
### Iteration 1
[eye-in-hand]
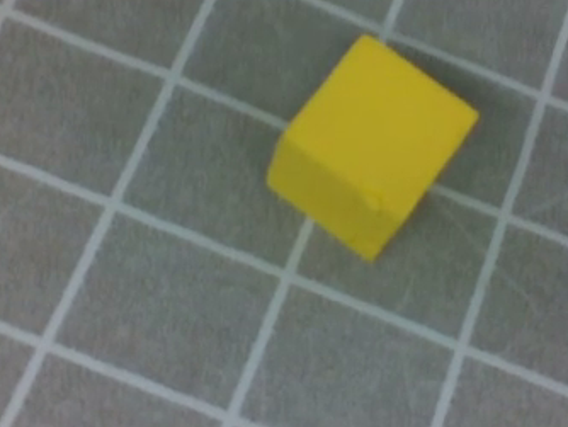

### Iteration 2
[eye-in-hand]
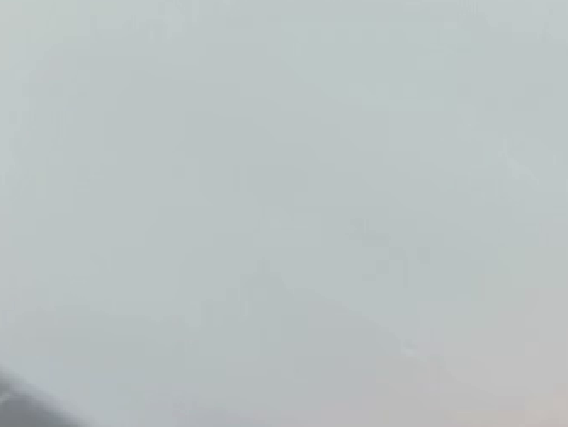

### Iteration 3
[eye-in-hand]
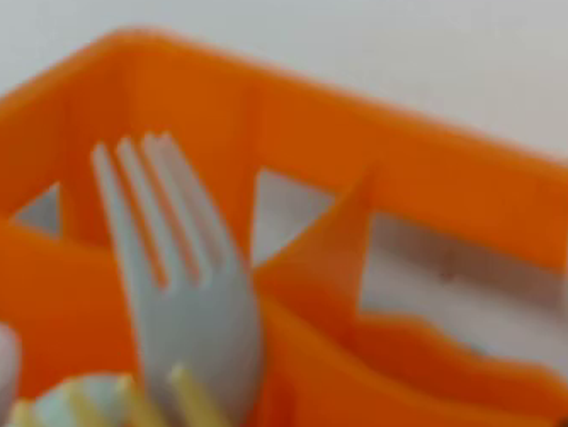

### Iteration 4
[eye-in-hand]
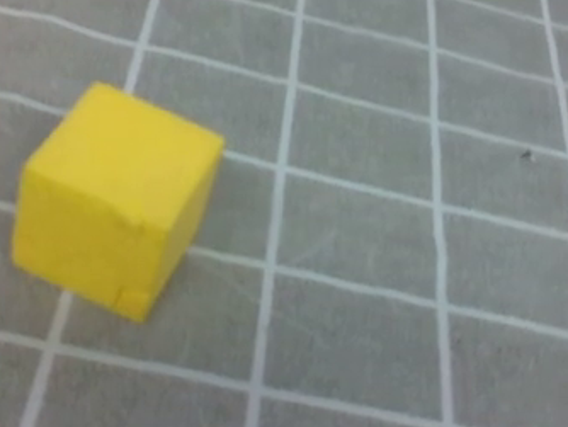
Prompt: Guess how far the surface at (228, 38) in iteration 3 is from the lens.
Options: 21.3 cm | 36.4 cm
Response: 36.4 cm

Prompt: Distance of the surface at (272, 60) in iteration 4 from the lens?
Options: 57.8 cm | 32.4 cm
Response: 32.4 cm

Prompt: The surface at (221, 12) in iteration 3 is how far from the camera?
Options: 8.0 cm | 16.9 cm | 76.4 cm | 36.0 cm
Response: 36.0 cm

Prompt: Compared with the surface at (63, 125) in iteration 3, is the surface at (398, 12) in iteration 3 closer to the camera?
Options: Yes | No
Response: No

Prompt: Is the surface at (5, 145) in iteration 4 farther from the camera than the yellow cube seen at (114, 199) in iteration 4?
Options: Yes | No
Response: Yes

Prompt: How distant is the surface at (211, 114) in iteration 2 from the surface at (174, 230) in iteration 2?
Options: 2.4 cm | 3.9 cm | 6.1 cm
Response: 6.1 cm

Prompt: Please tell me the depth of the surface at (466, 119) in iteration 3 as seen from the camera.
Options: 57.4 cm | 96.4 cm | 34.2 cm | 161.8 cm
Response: 34.2 cm

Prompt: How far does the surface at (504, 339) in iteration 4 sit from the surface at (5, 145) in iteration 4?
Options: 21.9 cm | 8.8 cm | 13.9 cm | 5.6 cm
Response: 13.9 cm

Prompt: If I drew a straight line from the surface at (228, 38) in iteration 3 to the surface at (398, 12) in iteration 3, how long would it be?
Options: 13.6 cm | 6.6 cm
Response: 6.6 cm

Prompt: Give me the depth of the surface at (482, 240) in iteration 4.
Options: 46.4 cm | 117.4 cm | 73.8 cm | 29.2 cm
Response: 29.2 cm

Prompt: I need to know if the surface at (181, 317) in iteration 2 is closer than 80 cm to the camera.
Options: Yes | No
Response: Yes

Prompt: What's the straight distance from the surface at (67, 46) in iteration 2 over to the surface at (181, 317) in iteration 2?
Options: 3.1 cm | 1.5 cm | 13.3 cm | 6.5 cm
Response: 13.3 cm

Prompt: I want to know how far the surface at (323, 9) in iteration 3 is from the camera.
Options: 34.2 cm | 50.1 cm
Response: 34.2 cm

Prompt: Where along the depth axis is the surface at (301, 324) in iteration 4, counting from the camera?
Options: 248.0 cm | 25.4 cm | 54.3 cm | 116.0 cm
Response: 25.4 cm

